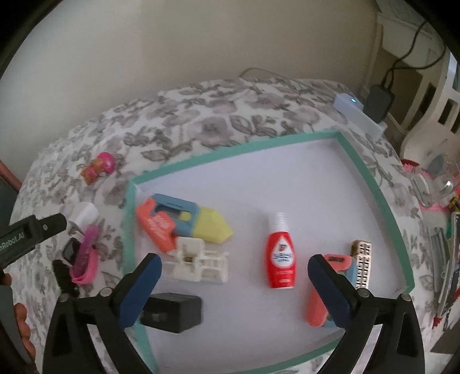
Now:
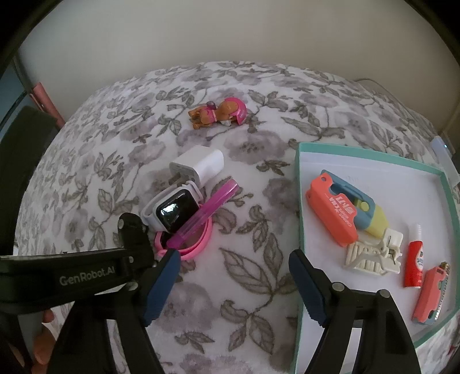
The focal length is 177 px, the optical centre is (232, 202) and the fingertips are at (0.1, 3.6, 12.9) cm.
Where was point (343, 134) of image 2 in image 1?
[191, 146]
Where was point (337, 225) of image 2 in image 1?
[155, 240]
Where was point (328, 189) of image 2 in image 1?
[149, 212]
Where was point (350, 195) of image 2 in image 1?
[173, 209]
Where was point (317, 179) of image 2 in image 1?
[142, 206]
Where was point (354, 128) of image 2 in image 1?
[209, 133]
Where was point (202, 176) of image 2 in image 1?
[82, 225]
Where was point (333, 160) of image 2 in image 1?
[169, 179]
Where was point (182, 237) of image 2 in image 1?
[77, 268]
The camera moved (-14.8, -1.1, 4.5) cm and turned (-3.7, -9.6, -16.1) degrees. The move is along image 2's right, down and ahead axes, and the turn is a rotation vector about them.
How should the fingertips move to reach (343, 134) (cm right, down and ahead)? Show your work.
Match in image 1: (191, 146)
Lens distortion: too large to triangulate
Depth: about 20.2 cm
Right of the camera: about 15.7 cm
Down from the camera: about -9.7 cm
Offset = (right, down, depth) - fingertips = (15.7, -9.7, 20.2) - (0.1, 3.6, 12.9) = (15.6, -13.3, 7.3) cm
Between the fingers? no
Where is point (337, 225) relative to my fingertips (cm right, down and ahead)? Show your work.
Match in image 1: (155, 240)
Lens distortion: too large to triangulate
Depth: about 13.5 cm
Right of the camera: about 9.1 cm
Down from the camera: about 2.0 cm
Offset = (right, down, depth) - fingertips = (9.1, 2.0, 13.5) - (0.1, 3.6, 12.9) = (9.0, -1.6, 0.6) cm
Between the fingers? no
